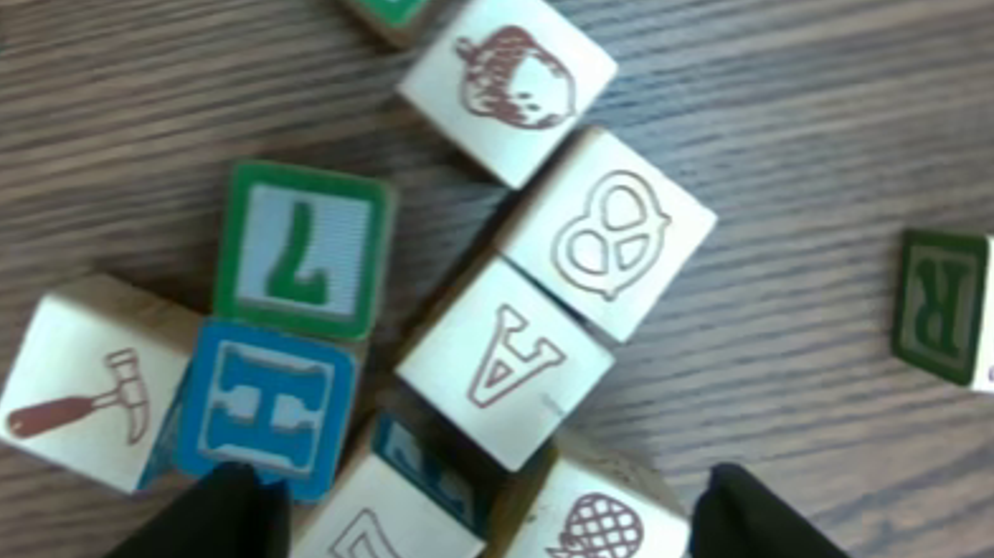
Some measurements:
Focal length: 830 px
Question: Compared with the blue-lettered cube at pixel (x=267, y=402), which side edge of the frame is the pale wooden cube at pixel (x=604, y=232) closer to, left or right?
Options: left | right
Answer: right

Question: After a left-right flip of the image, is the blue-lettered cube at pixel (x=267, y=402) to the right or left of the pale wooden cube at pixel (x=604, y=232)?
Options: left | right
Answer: right

